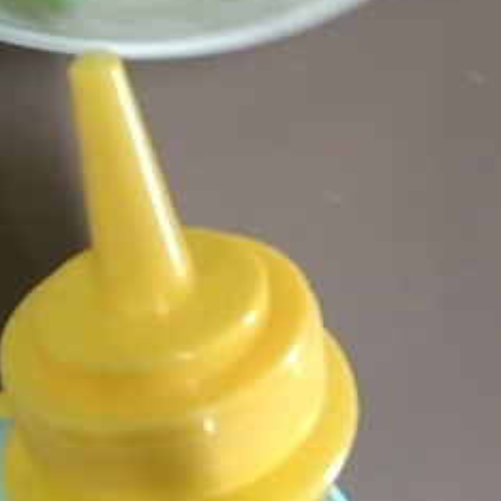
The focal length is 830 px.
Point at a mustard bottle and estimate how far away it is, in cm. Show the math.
Position in the image: (176, 377)
Edge pixels: (4, 381), (340, 467)
Span in pixels = √((340 − 4)² + (467 − 381)²) = 347 px
Actual span ≈ 4.0 cm
Distance from the camera = focal length × actual span ÷ span in pixels = 830 × 4.0 ÷ 347 = 9.6 cm
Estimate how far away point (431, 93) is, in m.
0.230
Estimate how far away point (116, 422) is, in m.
0.086
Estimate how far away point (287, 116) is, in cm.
21.6
